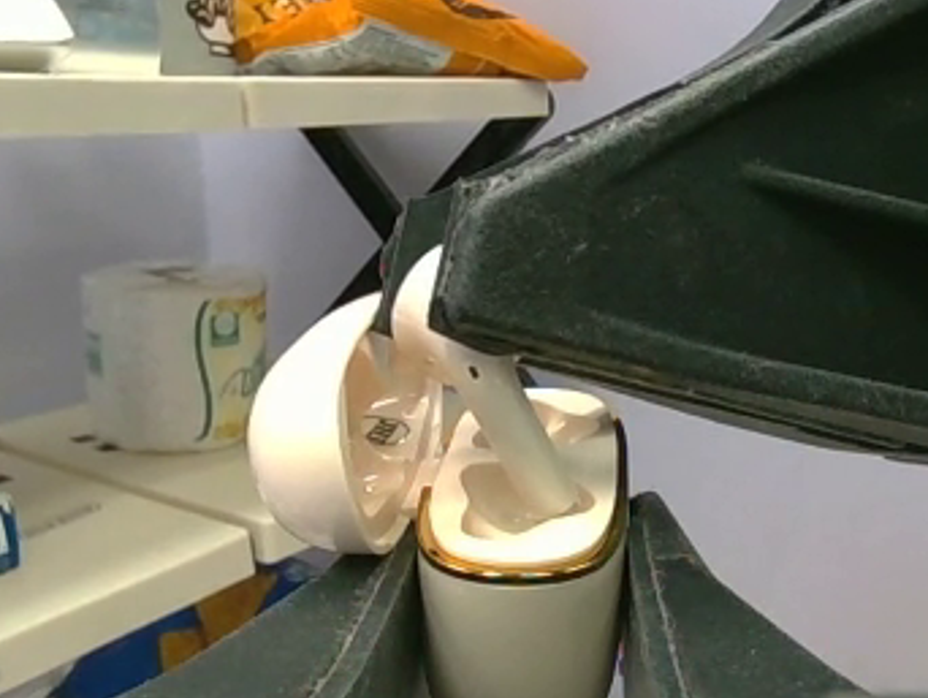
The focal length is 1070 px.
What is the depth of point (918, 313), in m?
0.125
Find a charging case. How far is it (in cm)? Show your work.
Position in the image: (362, 446)
Endpoints: (323, 318), (614, 673)
Size in pixels = sqrt((614 - 323)^2 + (673 - 318)^2) = 459 px
Physical size: about 5.1 cm
Distance = focal length * physical size / size in pixels = 1070 * 5.1 / 459 = 11.9 cm
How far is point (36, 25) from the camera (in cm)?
37.2
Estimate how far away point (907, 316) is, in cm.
12.4
